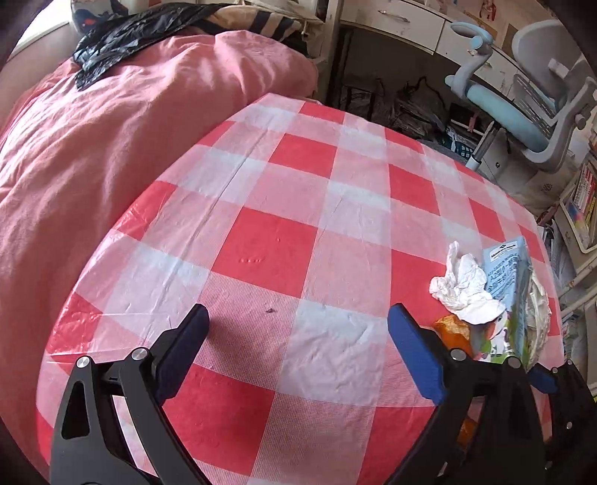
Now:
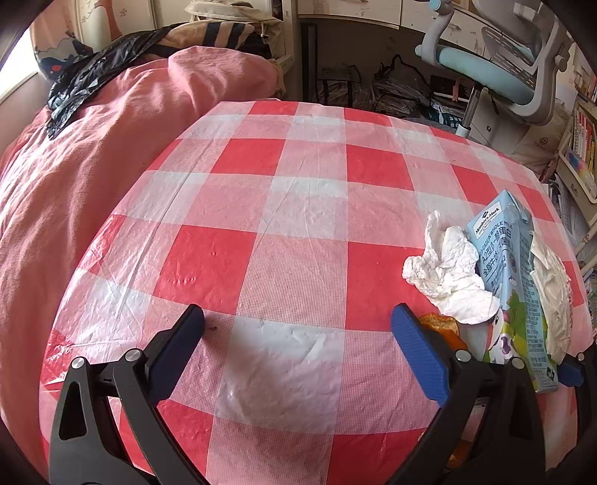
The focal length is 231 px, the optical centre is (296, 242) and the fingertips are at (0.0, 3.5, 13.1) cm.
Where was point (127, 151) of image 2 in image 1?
[177, 120]
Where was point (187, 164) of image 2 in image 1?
[243, 148]
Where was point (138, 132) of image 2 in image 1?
[189, 103]
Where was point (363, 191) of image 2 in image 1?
[402, 209]
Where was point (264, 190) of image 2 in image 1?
[322, 190]
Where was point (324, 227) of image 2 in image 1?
[373, 233]
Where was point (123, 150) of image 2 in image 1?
[173, 118]
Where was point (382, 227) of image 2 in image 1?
[416, 242]
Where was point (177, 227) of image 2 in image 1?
[237, 207]
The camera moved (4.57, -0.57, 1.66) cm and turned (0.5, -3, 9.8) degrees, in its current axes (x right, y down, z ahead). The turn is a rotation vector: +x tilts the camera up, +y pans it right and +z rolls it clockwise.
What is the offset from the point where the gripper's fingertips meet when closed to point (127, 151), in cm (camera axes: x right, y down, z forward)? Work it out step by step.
In image 1: (177, 120)
Lens distortion: too large to triangulate
Depth by eye ≈ 17.7 cm
Right of the camera ≈ -17.7 cm
Down from the camera ≈ -9.5 cm
From the fingertips = (right, down, depth) − fingertips = (-17.7, -9.5, 17.7) − (0.0, 3.5, 13.1) = (-17.7, -13.0, 4.6) cm
Between the fingers? no
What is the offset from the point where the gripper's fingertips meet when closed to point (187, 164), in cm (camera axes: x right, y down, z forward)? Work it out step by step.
In image 1: (243, 148)
Lens distortion: too large to triangulate
Depth by eye ≈ 18.3 cm
Right of the camera ≈ -9.9 cm
Down from the camera ≈ -7.1 cm
From the fingertips = (right, down, depth) − fingertips = (-9.9, -7.1, 18.3) − (0.0, 3.5, 13.1) = (-9.9, -10.6, 5.2) cm
Between the fingers? no
